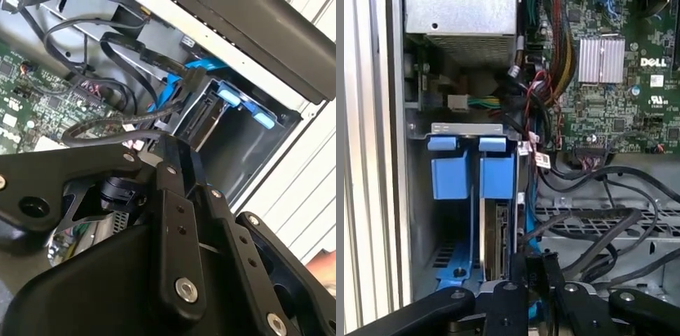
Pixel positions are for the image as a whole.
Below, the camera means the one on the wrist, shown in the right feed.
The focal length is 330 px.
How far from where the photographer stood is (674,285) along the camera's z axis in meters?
0.262

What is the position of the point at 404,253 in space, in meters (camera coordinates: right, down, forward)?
(-0.067, 0.053, 0.201)

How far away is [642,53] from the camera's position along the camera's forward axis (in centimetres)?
32.6

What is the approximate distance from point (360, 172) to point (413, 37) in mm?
214

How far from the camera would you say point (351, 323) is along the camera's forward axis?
37.5cm

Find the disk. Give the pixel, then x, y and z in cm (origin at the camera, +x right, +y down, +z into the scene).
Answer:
[500, 230], at (-0.8, 4.1, 21.6)

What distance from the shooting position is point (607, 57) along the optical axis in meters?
0.320

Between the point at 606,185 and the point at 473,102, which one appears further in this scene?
the point at 606,185

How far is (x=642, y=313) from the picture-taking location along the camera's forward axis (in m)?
0.094

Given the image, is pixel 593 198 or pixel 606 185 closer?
pixel 606 185

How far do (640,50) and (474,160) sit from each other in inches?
8.68

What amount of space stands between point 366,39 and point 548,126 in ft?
0.719

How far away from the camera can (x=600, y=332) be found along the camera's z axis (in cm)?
8.2

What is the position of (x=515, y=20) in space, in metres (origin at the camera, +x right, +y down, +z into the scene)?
(0.002, -0.083, 0.181)

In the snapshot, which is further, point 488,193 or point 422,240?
point 422,240

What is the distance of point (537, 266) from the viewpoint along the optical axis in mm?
148

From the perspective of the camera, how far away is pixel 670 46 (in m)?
0.325

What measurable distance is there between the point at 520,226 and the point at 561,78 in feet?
0.409
